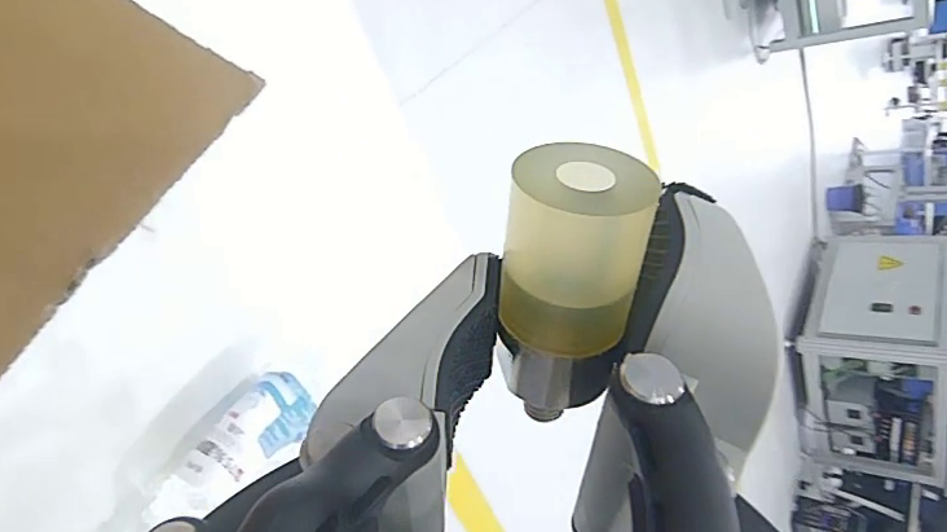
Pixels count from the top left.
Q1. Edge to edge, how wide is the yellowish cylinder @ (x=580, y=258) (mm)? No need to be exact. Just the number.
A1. 23

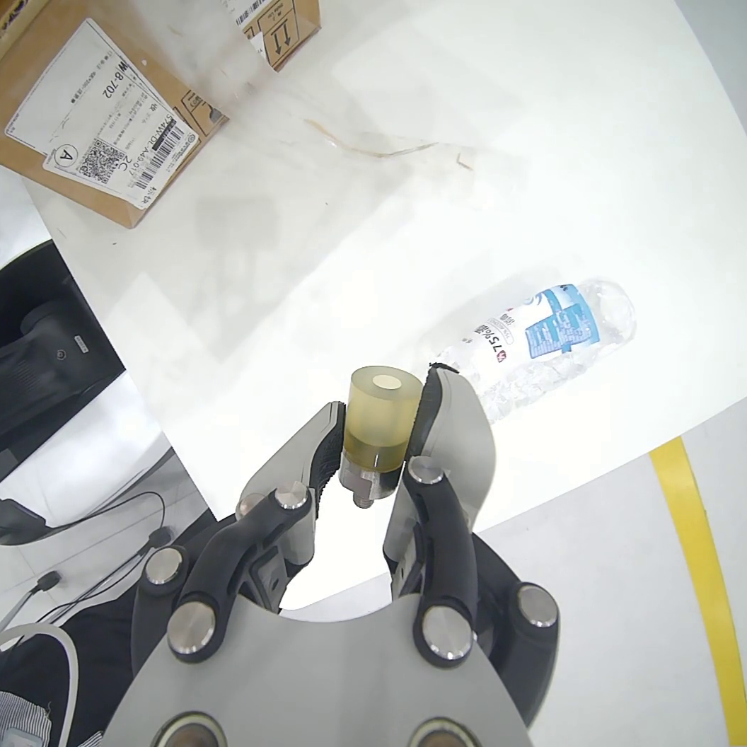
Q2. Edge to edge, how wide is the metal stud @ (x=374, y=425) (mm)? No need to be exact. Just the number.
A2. 21

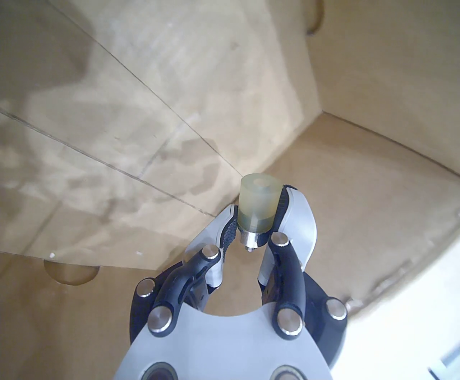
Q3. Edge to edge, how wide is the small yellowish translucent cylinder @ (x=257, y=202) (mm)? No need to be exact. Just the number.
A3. 23

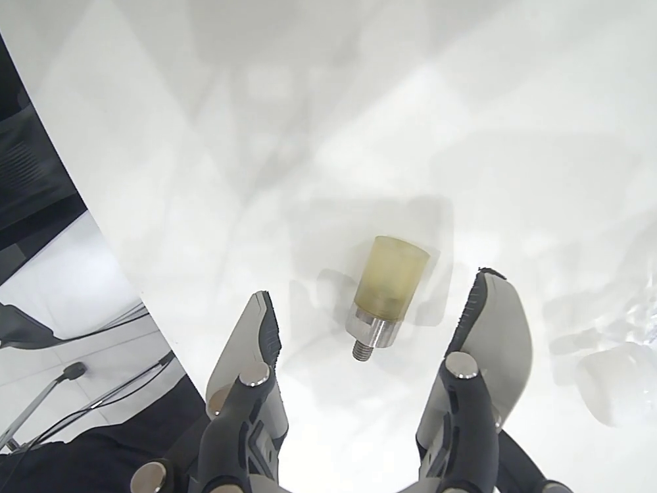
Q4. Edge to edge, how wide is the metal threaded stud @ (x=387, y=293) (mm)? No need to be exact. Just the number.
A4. 25

